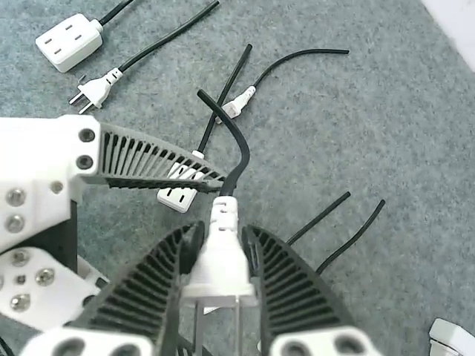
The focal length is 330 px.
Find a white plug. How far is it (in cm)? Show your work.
Pixel: (71, 41)
Opposite edges: (47, 57), (98, 22)
Span in the image = √((98 − 47)² + (57 − 22)²) = 62 px
Actual span ≈ 5.7 cm
Distance = focal length × actual span / span in the image = 330 × 5.7 / 62 = 30.3 cm
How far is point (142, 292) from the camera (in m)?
0.09
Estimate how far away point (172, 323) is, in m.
0.09
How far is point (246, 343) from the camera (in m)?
0.30
